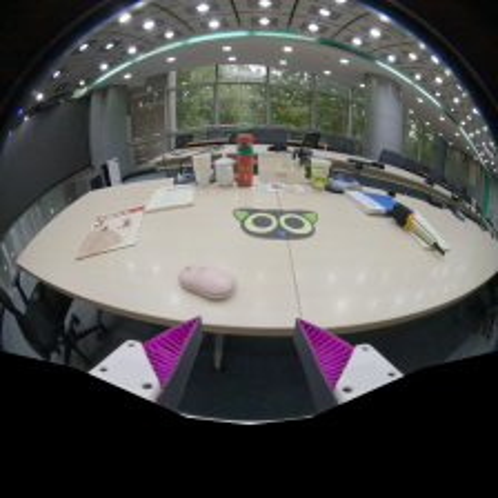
The camera is separated from the cream table near (290,279) by 35 centimeters.
To fit around the pale pink mouse near (207,281), the fingers should spread 5 centimeters.
The z-distance from the camera to the pale pink mouse near (207,281) is 31 centimeters.
